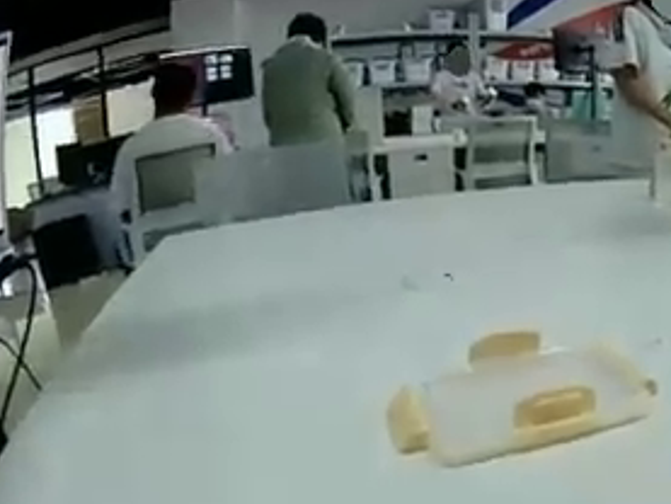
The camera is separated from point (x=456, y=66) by 5950 mm.
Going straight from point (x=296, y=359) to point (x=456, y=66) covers 6136 mm.
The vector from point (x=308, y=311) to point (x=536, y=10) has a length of 6796 mm.
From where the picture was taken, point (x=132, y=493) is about 324 mm away.
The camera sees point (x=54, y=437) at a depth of 408 mm.
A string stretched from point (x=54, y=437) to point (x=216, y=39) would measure 5945 mm.
